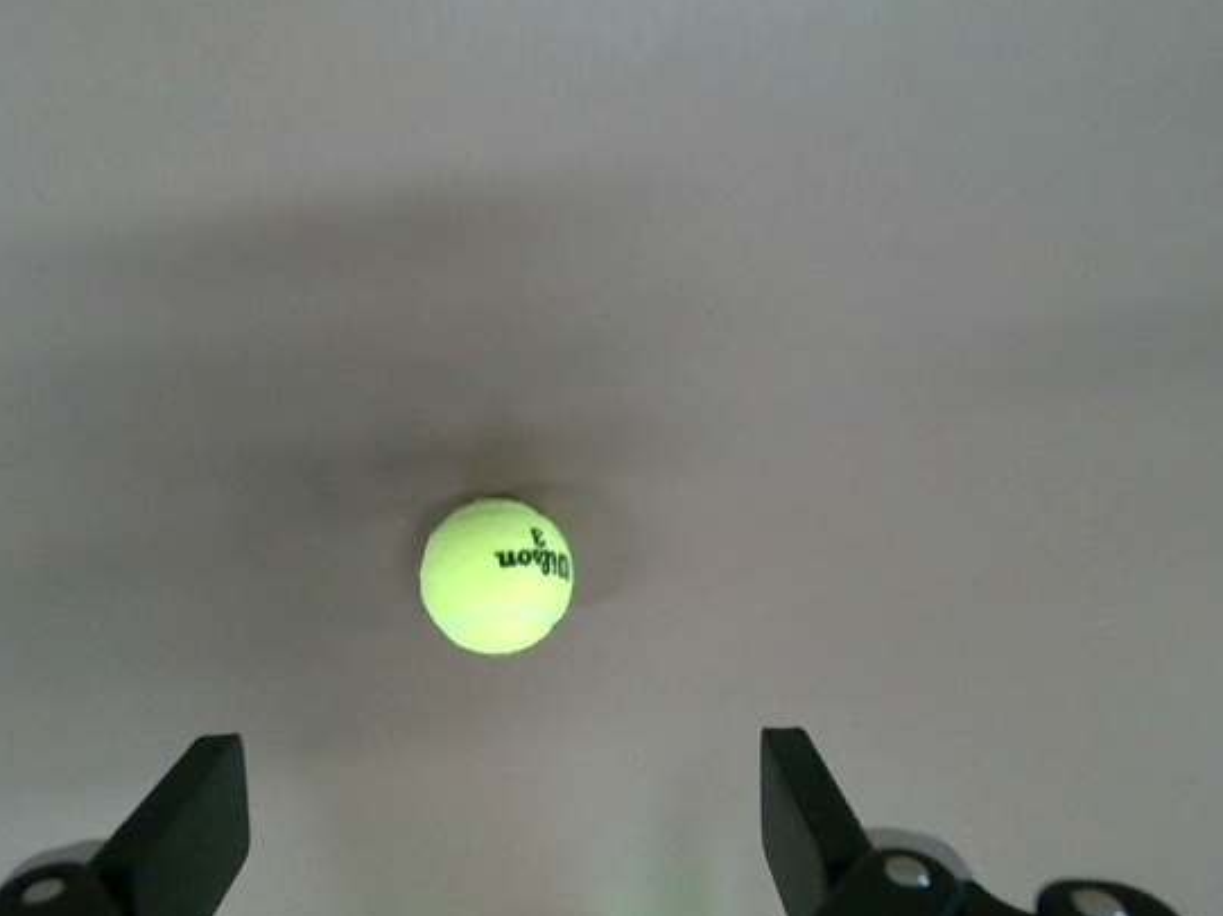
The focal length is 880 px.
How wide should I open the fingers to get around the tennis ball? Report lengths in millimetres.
64 mm

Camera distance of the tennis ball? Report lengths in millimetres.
355 mm

